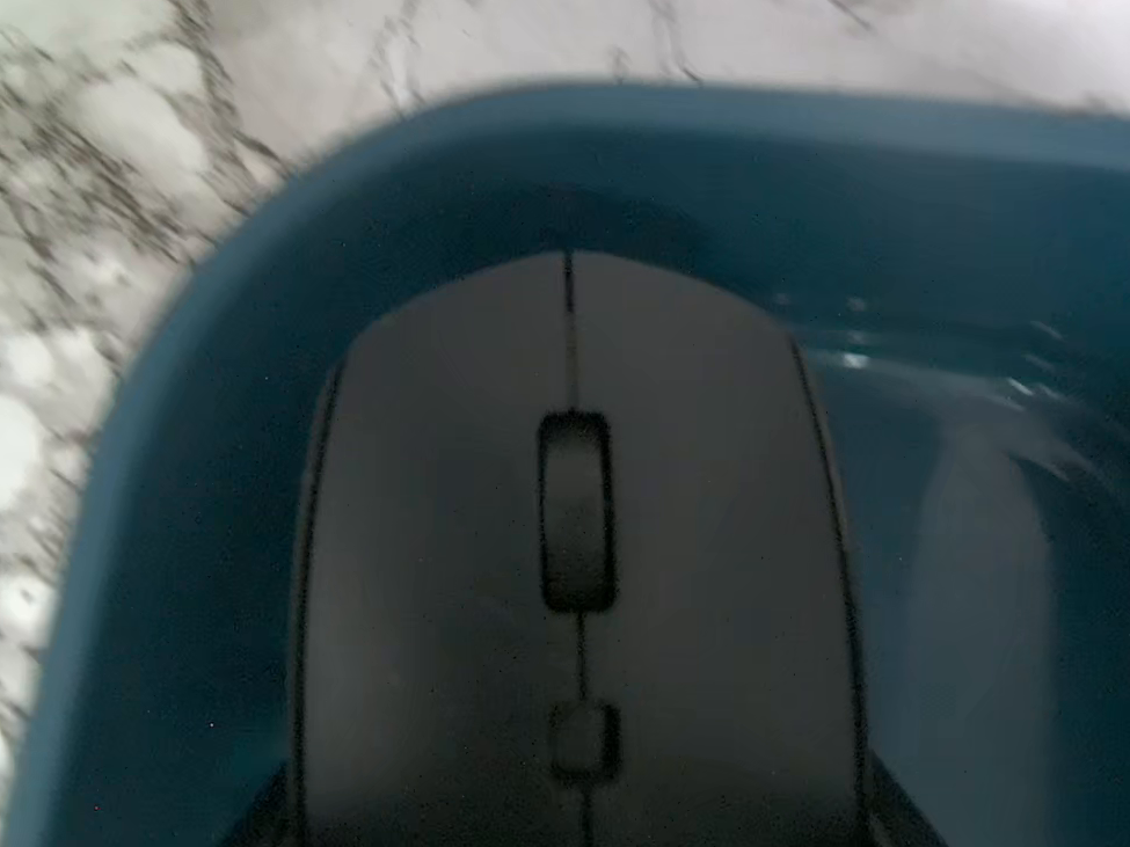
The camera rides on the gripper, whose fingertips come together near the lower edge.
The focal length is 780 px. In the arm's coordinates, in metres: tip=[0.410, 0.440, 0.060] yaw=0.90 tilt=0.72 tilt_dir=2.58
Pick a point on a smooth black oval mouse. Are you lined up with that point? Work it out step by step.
Smooth black oval mouse: pixel (580, 683)
Where the gripper would land if it went straight down: (624, 738)
Gap right in the picture ≈ 0.001 m
Gap up in the picture ≈ 0.017 m
Picture right, in the arm's axes = (cos(yaw), sin(yaw)) = (cos(0.90), sin(0.90)) = (0.622, 0.783)
Picture up, in the arm's axes = (-sin(yaw), cos(yaw)) = (-0.783, 0.622)
Move = gap right × picture right + gap up × picture up = 0.001 × (0.622, 0.783) + 0.017 × (-0.783, 0.622) = (-0.013, 0.011) m
Goal = tip + move = (0.410, 0.440) + (-0.013, 0.011) = (0.397, 0.451) m
Distance to move = √((-0.013)² + 0.011²) = 0.017 m
Lined up (within 0.02 m)? 0.017 < 0.02, so yes
